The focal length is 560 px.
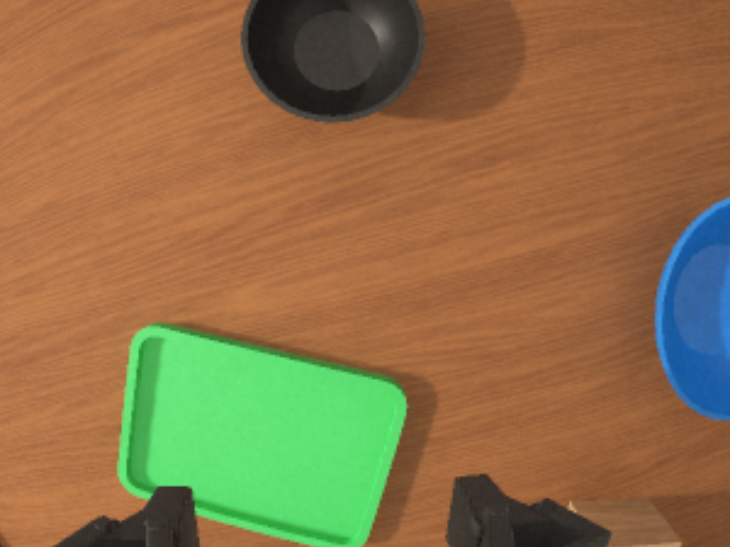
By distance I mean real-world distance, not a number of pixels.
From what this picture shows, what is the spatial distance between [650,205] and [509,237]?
8.3 cm

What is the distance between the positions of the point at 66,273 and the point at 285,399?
0.476 feet

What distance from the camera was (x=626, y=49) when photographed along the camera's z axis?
10.57 inches

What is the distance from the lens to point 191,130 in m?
0.279

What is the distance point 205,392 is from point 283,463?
0.059 metres

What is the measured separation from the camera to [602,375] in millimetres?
290

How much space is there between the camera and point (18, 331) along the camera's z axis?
29.5 centimetres

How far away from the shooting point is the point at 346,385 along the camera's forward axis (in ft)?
0.954

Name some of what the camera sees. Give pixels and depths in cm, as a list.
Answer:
- bowl (332, 37): 26.8 cm
- tray (259, 436): 29.6 cm

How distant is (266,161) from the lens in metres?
0.280

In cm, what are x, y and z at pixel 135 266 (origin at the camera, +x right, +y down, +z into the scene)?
(-12.4, -0.5, 28.8)

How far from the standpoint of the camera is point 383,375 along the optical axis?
0.292 meters

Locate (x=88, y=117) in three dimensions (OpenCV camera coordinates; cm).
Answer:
(-15.0, -9.0, 27.8)

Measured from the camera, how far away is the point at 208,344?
0.282 meters
